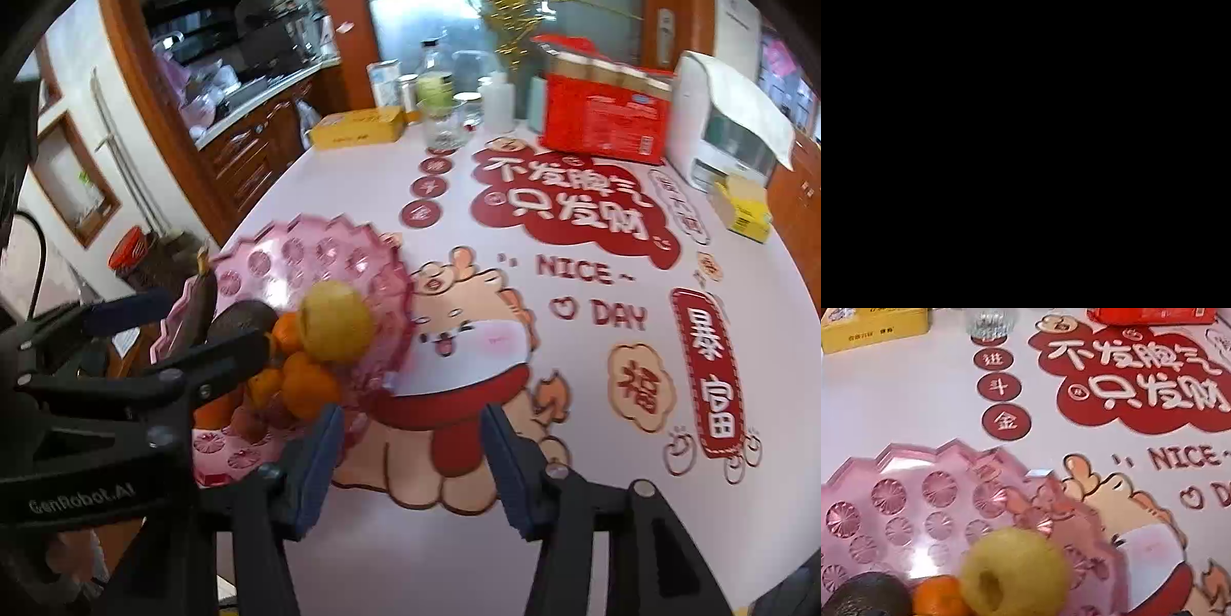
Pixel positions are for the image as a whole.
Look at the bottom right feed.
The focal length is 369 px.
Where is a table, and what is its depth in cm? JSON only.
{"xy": [884, 398], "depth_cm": 42.9}
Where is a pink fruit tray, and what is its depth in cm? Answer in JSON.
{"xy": [932, 494], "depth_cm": 29.5}
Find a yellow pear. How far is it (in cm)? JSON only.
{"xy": [1015, 578], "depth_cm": 21.3}
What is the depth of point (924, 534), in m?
0.298
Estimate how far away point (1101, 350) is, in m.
0.509
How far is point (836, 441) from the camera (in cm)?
38.4
